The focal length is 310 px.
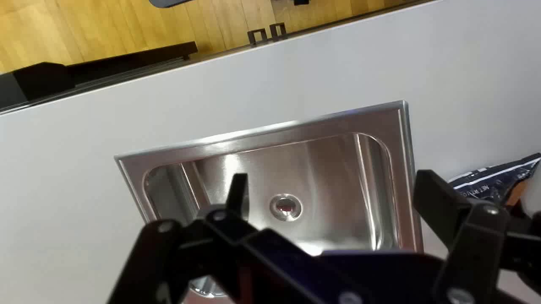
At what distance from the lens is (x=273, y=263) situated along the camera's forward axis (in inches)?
3.28

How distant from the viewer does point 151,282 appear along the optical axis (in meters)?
0.083

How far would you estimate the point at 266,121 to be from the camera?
502 mm

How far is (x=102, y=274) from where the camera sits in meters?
0.721

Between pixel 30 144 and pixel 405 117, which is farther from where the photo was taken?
pixel 30 144

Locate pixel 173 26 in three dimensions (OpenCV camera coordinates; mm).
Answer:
(-435, -558, 1367)

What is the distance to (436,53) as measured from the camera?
42.6 centimetres

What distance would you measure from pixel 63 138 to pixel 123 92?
0.546 feet

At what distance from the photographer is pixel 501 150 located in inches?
18.20

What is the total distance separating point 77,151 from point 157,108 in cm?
19.4

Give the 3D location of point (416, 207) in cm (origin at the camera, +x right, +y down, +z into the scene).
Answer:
(7.5, 2.8, 16.1)

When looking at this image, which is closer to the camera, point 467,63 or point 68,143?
point 467,63

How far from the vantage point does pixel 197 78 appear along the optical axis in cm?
50.2

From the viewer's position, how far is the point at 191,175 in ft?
2.082

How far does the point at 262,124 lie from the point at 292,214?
23.7cm

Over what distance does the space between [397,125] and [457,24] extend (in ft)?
0.492

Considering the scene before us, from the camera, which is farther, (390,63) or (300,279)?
(390,63)
